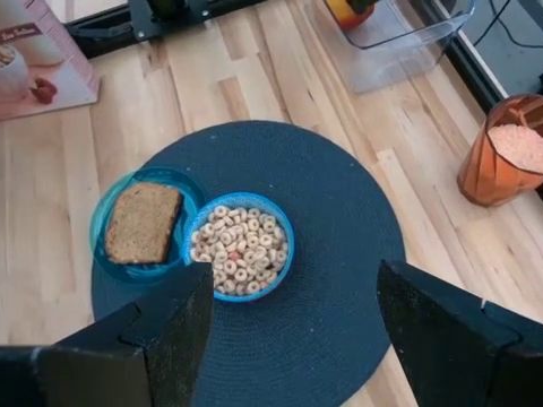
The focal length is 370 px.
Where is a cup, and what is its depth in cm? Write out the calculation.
Position in the image: (492, 180)
Edges: (496, 104), (538, 187)
Apparent size = √((538 − 496)² + (187 − 104)²) = 93 px
Physical size ≈ 9.1 cm
Depth = focal length × physical size ÷ apparent size = 370 × 9.1 ÷ 93 = 36.2 cm
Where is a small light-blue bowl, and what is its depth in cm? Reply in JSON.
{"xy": [247, 199], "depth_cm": 41.6}
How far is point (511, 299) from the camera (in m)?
0.398
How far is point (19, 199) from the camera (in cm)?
51.4
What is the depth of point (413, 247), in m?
0.430
